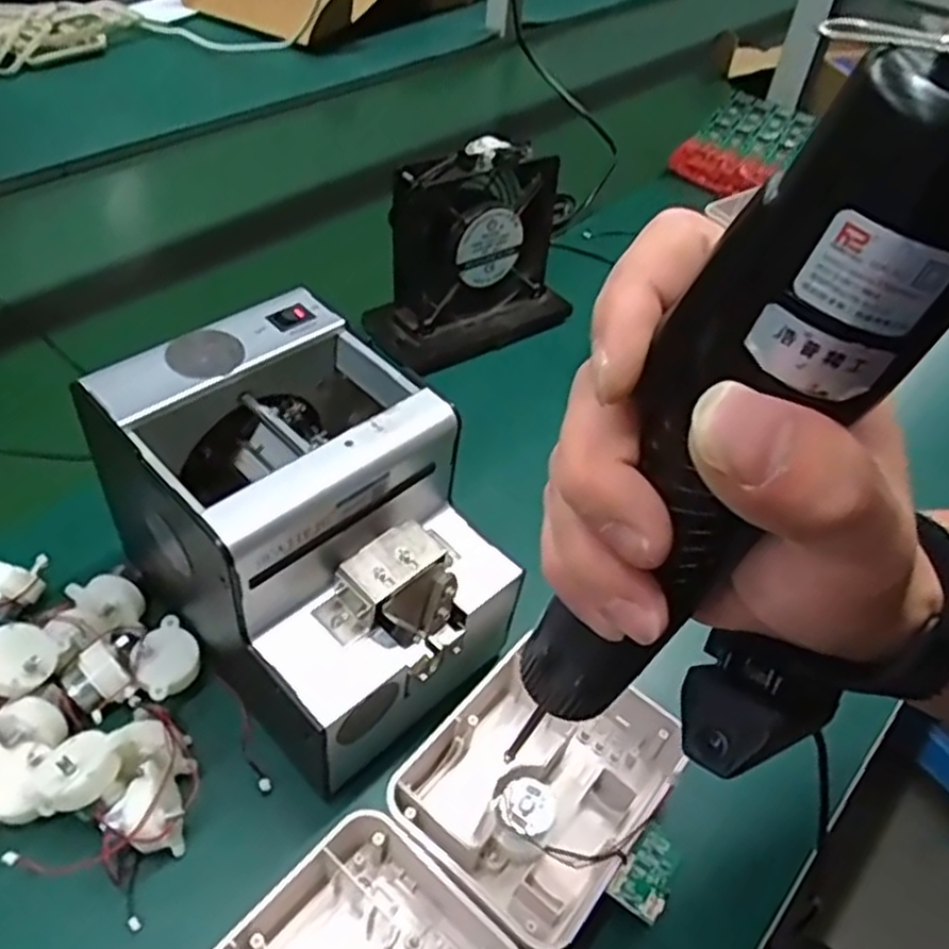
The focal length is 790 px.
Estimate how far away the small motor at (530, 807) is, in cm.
36.3
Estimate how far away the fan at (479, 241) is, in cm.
59.8
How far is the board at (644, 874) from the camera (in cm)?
35.6
